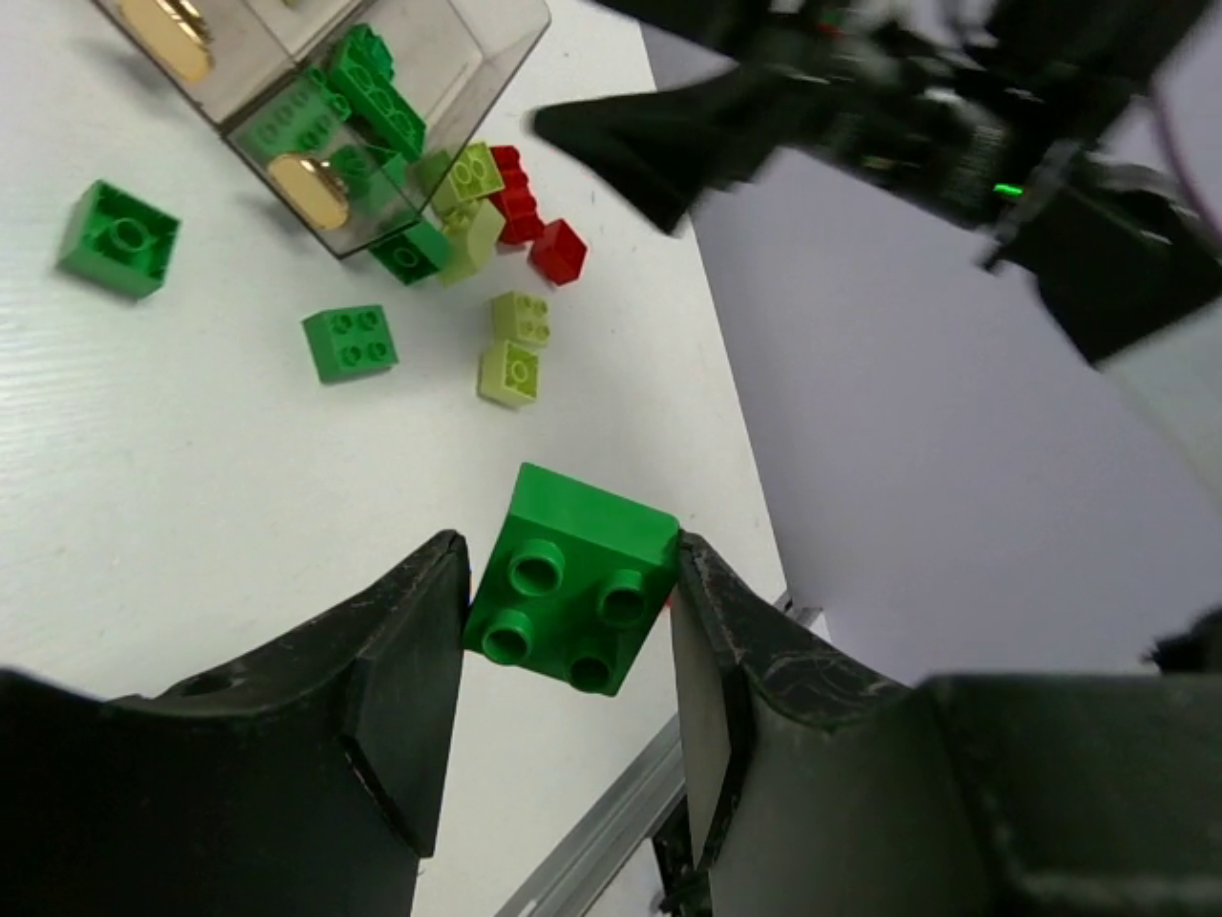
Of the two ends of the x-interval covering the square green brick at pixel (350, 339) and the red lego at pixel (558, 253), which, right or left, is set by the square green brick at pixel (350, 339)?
left

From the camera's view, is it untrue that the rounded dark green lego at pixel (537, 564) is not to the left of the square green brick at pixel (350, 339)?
no

